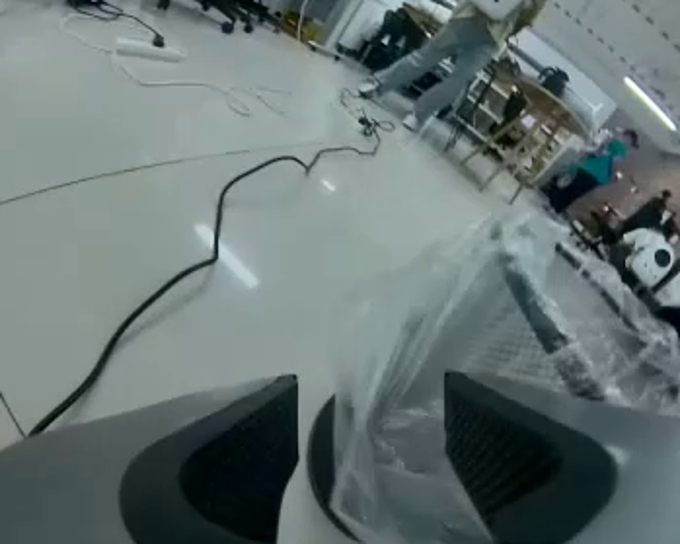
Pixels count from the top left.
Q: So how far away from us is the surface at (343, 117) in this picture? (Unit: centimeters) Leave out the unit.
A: 114.0
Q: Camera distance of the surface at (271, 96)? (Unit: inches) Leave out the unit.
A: 35.0
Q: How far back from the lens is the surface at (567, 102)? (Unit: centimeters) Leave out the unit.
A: 130.6
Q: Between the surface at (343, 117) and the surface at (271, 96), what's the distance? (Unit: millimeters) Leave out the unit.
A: 358
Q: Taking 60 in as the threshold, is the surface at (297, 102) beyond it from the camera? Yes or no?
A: No.
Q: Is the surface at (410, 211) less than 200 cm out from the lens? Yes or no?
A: Yes.
